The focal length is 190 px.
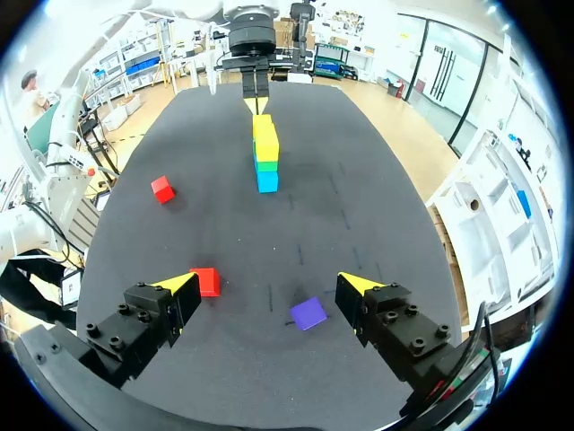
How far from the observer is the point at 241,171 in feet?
1.111

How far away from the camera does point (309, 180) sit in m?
0.334

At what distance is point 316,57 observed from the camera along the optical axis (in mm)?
2806

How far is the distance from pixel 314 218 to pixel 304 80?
255.9cm

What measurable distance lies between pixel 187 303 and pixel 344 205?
0.915ft

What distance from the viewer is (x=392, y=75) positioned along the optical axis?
3232 mm

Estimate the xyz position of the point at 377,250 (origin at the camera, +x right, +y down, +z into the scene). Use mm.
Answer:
(157, 62, 259)

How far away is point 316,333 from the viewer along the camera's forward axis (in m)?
0.192

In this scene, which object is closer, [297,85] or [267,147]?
[267,147]

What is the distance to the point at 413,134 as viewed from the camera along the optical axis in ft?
6.860

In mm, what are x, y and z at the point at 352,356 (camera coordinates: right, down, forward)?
(96, 185, 170)

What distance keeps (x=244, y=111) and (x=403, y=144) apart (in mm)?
2243

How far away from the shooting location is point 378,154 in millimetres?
398

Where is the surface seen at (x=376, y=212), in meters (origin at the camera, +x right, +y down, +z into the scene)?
(0.177, 0.005, 0.299)

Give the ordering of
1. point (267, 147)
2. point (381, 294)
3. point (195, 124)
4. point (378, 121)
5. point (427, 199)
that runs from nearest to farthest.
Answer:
point (381, 294) < point (267, 147) < point (195, 124) < point (427, 199) < point (378, 121)

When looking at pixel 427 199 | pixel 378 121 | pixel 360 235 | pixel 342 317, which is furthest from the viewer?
pixel 378 121

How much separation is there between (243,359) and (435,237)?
385 millimetres

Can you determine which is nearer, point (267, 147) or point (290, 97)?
point (267, 147)

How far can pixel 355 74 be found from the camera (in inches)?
129.65

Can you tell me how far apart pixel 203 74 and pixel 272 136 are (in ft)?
11.946

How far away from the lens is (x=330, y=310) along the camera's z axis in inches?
8.22

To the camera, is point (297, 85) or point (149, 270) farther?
point (297, 85)

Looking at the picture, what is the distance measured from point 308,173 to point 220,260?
21.6cm
